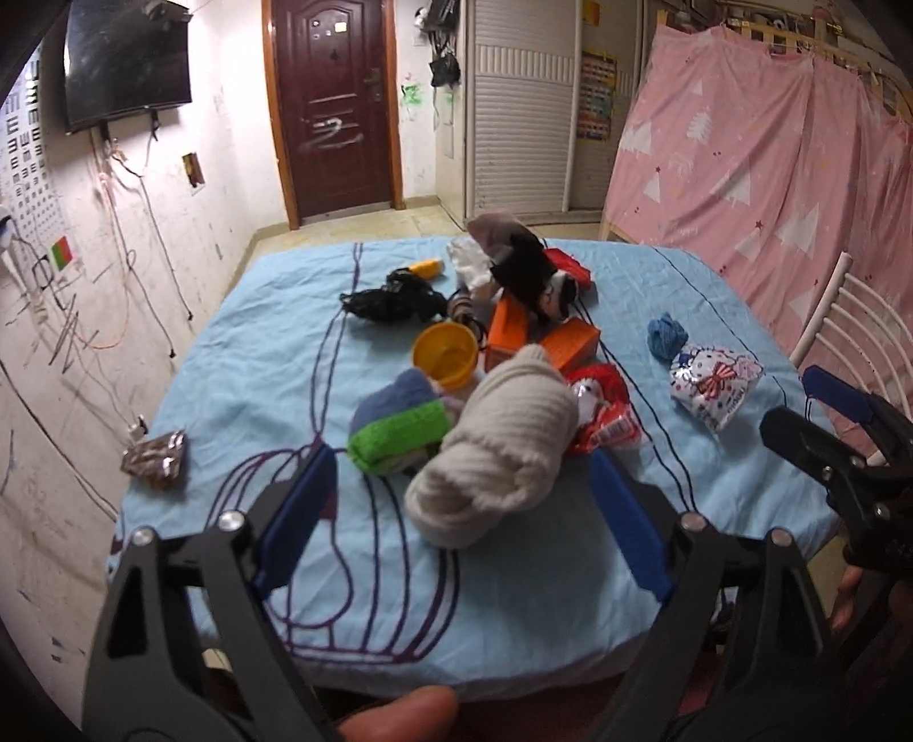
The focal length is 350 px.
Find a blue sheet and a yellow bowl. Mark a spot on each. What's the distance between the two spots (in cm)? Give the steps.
Blue sheet: pixel (543, 604), depth ≈ 12.5 cm
Yellow bowl: pixel (445, 351), depth ≈ 21.9 cm
Offset in the image plane ≈ 12.2 cm
Depth offset = 21.9 - 12.5 = 9.4 cm
Straight-line distance = √(offset in the image plane² + depth offset²) = √(12.2² + 9.4²) = 15.4 cm
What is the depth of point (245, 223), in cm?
200.6
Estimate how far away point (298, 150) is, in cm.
199.6
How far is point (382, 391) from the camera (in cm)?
17.8
